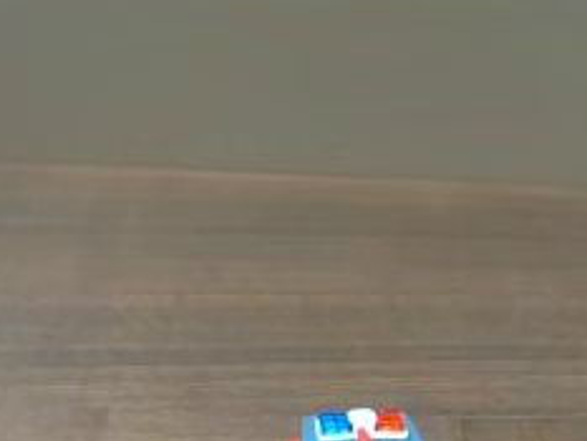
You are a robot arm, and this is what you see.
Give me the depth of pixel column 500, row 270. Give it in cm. About 50.6 centimetres
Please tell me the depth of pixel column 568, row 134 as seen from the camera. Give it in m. About 0.611 metres
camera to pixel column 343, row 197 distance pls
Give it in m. About 0.595 metres
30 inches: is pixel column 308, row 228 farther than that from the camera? Nope
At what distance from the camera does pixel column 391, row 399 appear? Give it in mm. About 390 millimetres
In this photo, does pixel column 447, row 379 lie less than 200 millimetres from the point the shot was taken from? Nope
